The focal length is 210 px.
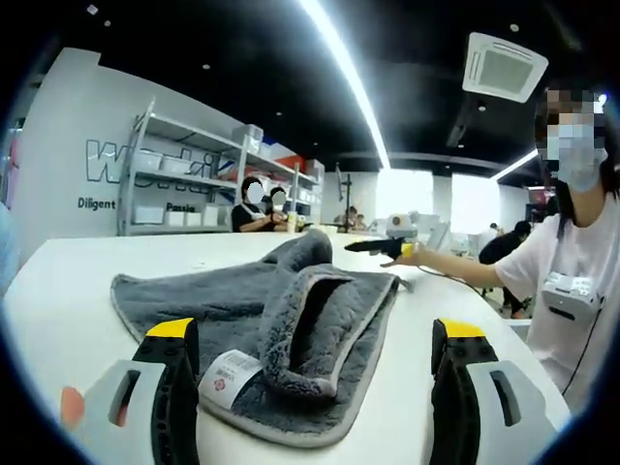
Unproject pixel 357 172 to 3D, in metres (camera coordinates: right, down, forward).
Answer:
(1.332, -1.811, 5.935)

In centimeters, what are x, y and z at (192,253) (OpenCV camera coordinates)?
(-35.4, 5.9, 52.5)

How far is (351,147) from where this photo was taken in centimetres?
465.4

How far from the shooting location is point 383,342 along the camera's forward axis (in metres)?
0.182

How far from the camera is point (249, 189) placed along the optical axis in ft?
6.099

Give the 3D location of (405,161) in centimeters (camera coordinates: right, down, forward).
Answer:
(255.2, -199.7, 509.2)

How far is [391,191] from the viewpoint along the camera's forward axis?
218.25 inches

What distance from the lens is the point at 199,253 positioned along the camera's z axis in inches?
21.40

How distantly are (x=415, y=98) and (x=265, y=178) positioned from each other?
2.681 m

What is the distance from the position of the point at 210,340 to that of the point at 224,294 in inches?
4.51

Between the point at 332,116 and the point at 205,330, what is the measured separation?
12.377ft

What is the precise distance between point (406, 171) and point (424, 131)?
85.71 inches

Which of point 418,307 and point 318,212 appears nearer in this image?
point 418,307

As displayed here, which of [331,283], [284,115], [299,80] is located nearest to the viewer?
[331,283]

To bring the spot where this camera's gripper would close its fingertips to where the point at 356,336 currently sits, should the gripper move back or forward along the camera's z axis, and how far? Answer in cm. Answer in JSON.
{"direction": "forward", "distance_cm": 4.8}

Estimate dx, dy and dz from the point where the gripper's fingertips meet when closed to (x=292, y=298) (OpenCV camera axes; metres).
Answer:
(-0.013, -0.002, 0.021)

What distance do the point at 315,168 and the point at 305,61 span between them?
3209mm

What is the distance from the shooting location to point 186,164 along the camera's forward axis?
2052mm

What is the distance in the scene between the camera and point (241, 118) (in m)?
3.114

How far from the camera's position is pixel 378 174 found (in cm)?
574.4

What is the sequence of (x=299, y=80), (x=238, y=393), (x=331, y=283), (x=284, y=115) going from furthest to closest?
(x=284, y=115) → (x=299, y=80) → (x=331, y=283) → (x=238, y=393)

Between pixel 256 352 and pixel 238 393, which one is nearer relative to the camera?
pixel 238 393

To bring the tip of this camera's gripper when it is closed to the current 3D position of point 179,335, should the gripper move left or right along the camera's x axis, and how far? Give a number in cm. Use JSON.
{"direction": "left", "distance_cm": 6.3}

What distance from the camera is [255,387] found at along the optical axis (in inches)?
4.02

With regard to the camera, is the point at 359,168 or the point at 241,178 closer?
the point at 241,178

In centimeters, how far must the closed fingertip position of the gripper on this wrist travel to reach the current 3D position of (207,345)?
10.3

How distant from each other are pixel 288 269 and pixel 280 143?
15.121 feet
